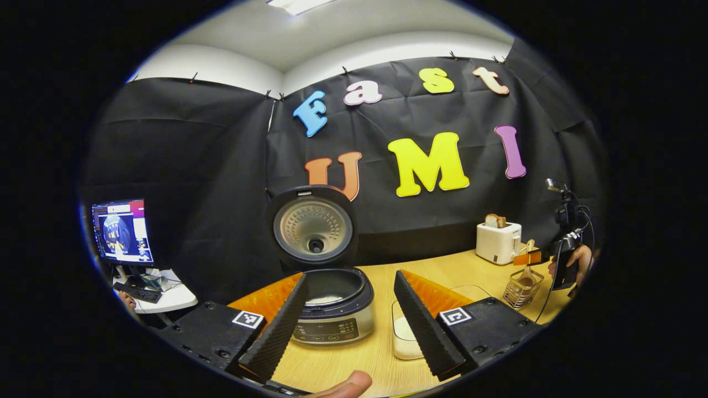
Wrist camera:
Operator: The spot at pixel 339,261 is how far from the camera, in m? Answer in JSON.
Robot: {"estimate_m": 0.418}
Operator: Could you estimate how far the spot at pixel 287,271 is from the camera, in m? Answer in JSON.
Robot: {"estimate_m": 0.925}
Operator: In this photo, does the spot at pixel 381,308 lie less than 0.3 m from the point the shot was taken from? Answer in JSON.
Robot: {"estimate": false}
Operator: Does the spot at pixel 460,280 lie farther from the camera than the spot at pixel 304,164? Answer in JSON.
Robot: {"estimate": false}
